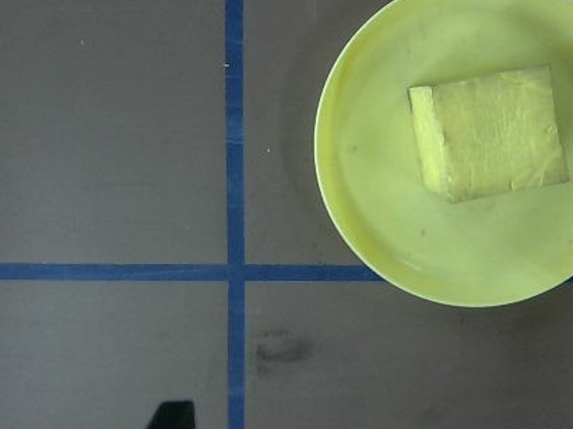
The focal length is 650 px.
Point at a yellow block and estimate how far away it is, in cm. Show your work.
Location: (488, 133)
Edge pixels: (417, 147), (556, 123)
Span in the image = √((556 - 417)² + (147 - 123)²) = 141 px
Physical span ≈ 7.6 cm
Distance from the camera = focal length · physical span / span in the image = 650 · 7.6 / 141 = 35.0 cm
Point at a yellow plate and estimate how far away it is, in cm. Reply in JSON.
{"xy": [379, 185], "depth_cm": 37.1}
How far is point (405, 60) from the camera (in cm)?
36.4
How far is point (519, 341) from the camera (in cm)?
39.1
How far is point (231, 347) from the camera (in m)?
0.383
